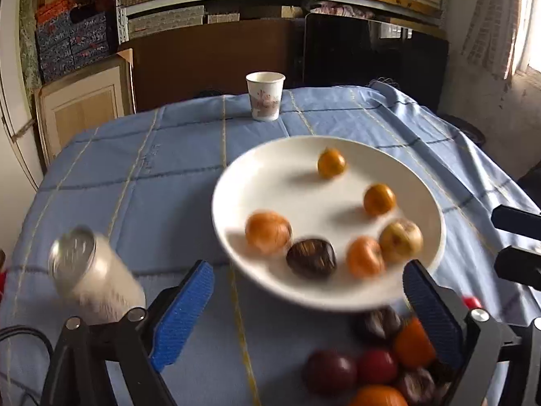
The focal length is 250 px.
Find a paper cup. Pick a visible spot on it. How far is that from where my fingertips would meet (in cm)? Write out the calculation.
Where the fingertips would meet: pixel (307, 261), depth ≈ 13.1 cm
Paper cup: pixel (264, 85), depth ≈ 41.1 cm
Ahead = object depth - fingertip depth = 41.1 - 13.1 = 28.0 cm
Right of the fingertips ≈ -7.6 cm
Down from the fingertips ≈ -22.9 cm
Total distance = sqrt(ahead^2 + right^2 + down^2) = sqrt(28.0^2 + (-7.6)^2 + (-22.9)^2) = 37.0 cm
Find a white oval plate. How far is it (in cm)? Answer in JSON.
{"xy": [275, 175], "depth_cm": 32.5}
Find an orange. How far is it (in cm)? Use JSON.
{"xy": [412, 347], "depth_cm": 15.3}
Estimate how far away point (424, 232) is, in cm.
26.0
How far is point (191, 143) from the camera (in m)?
0.393
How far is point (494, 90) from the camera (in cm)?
110.6
